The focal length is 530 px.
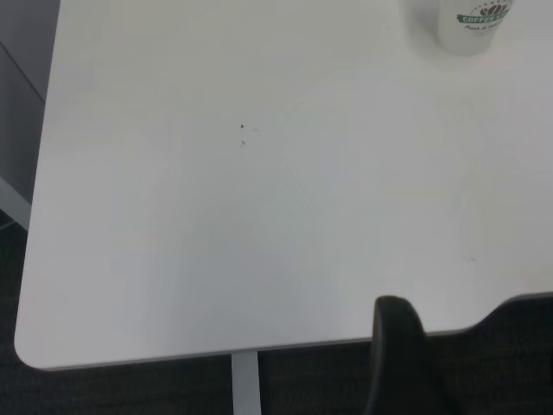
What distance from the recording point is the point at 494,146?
54.4cm

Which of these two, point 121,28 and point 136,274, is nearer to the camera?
point 136,274

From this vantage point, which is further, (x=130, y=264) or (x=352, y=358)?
(x=352, y=358)

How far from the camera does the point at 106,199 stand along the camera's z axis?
54.4cm

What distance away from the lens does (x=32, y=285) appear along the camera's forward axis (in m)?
0.509

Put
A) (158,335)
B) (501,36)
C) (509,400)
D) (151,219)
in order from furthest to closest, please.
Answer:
(509,400), (501,36), (151,219), (158,335)

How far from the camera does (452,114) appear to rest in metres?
0.564

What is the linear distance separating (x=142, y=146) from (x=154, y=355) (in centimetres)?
22.3

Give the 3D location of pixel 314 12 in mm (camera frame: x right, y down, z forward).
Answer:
(38, -240, 635)

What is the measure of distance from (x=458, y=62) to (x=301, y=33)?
180 mm

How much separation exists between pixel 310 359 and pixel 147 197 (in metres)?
0.871

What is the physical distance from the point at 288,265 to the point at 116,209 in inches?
7.31

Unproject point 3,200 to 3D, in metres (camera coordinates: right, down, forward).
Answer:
(-0.333, -0.016, 0.640)

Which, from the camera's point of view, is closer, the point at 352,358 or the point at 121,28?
the point at 121,28

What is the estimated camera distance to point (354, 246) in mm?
506

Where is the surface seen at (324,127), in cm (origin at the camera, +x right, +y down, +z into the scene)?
(4.5, -9.2, 56.6)

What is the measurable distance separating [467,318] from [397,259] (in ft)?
0.259

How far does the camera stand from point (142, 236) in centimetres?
52.4

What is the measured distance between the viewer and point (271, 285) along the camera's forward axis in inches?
19.46

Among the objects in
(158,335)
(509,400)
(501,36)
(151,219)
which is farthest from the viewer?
(509,400)

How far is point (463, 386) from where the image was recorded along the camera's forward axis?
1.244 metres

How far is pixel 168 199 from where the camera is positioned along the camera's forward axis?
1.772ft

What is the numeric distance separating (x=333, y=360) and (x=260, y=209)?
0.862 metres
